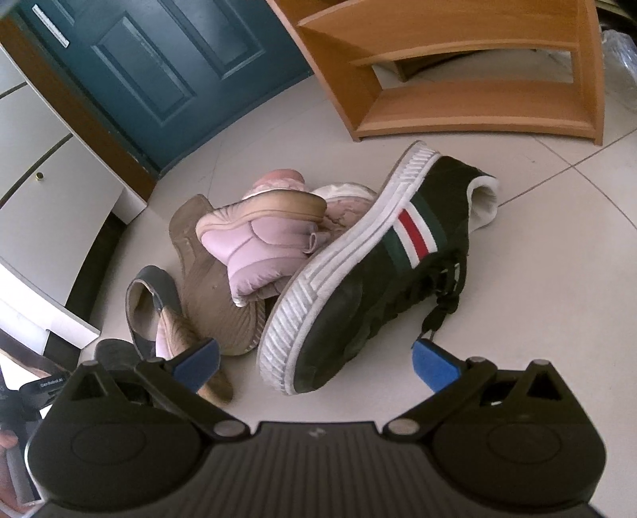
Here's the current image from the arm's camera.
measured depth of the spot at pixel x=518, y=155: 289 mm.
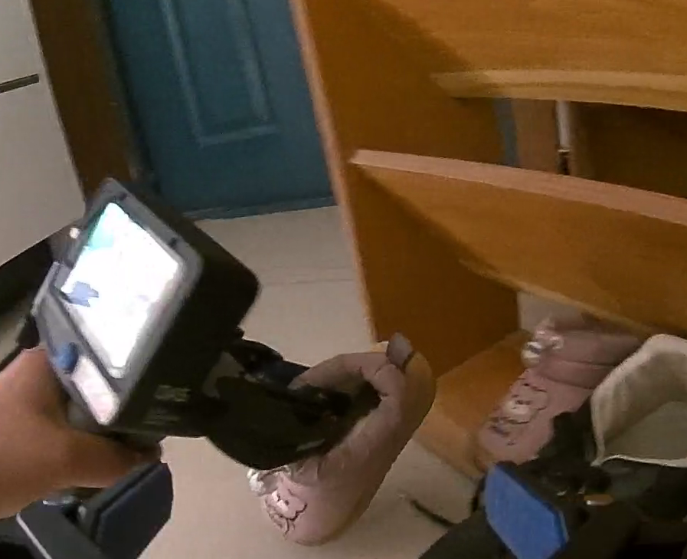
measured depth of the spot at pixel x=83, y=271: 221 mm.
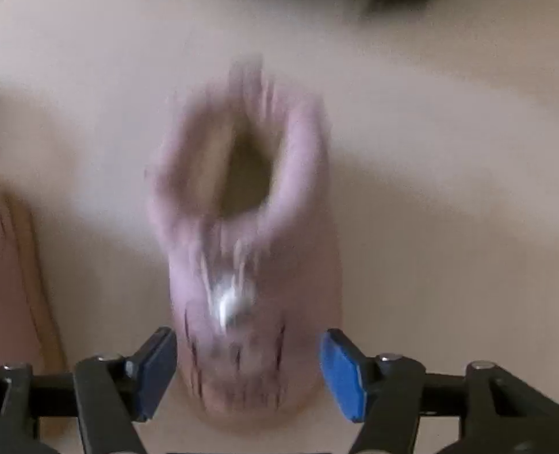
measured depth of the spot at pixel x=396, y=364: 93 mm.
